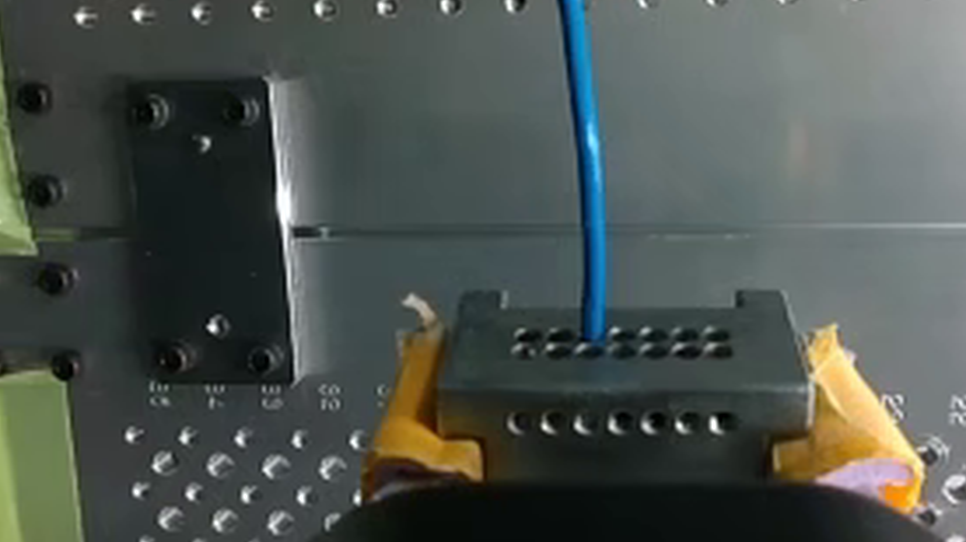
1. What's the physical length of the black screwed-down plate @ (204,229) in inches?
about 3.8 inches
2. Range to the black screwed-down plate @ (204,229) in inches?
about 13.4 inches
